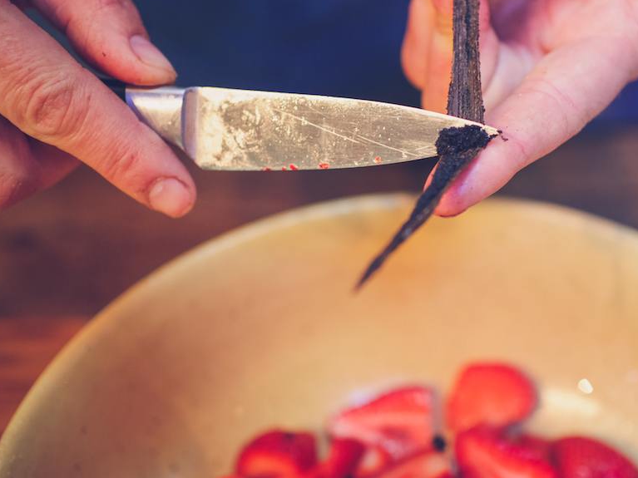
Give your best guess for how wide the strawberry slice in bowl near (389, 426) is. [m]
0.02 m
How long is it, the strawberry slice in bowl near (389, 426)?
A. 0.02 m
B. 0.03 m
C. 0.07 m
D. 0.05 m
B
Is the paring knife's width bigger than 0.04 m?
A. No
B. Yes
A
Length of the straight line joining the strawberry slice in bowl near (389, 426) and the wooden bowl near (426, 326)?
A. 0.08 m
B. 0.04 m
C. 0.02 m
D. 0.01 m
B
